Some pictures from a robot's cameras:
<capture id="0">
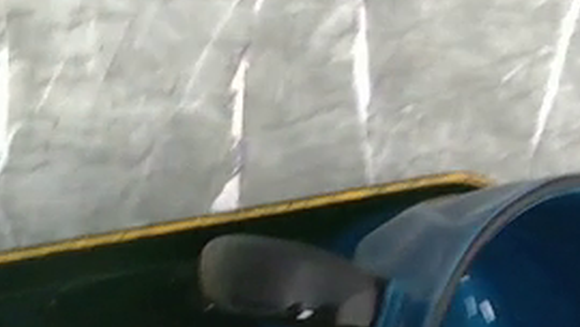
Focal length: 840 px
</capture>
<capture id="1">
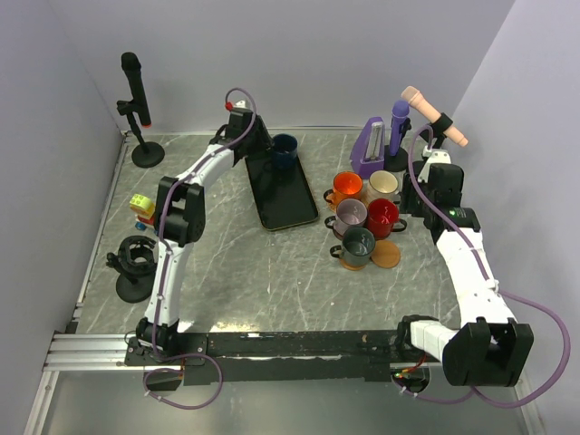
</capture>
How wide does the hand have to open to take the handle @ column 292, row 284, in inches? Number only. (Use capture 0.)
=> 0.5
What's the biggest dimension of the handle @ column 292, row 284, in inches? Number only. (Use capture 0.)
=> 1.3
